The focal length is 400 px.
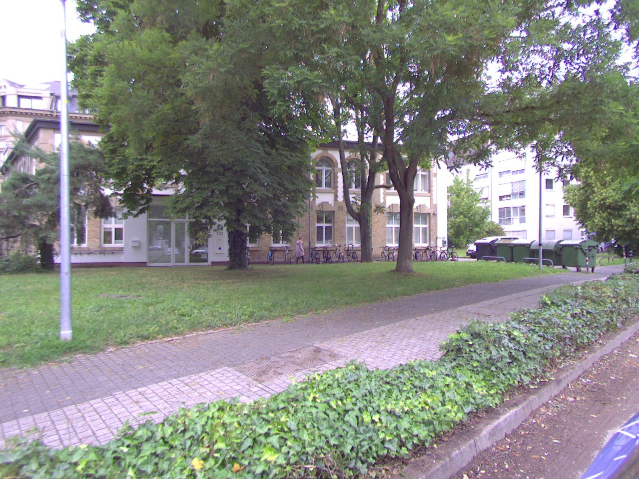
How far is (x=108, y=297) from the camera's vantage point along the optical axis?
30.4 ft

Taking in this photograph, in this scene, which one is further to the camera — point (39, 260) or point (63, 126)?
point (39, 260)

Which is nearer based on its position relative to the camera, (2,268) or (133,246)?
(2,268)

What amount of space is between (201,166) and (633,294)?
10066mm

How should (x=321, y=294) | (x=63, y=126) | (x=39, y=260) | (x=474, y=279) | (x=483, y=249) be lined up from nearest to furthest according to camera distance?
(x=63, y=126) → (x=321, y=294) → (x=474, y=279) → (x=39, y=260) → (x=483, y=249)

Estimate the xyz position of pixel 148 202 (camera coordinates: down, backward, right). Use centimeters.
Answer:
(-189, -2106, -915)

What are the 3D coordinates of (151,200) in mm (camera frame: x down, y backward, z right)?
(-2023, -21050, -8981)

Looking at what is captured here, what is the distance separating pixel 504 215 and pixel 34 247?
5227 cm

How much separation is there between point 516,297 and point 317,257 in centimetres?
1566

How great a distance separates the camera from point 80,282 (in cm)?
1232

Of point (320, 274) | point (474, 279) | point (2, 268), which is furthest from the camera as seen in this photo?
point (2, 268)

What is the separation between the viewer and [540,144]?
1155cm

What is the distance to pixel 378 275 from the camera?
1251 cm

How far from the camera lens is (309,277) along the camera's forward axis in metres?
12.8

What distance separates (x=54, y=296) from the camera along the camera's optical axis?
9.54 meters

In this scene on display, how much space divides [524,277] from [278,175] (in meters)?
9.08

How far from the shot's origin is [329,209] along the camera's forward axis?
84.9 feet

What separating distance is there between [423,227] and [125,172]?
20.0 metres

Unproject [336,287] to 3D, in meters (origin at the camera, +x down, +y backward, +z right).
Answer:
(1.20, -10.47, 0.44)

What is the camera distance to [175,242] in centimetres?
2329

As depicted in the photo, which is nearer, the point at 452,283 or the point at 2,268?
the point at 452,283

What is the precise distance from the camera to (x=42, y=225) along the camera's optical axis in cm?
1560

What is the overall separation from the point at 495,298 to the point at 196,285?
789cm
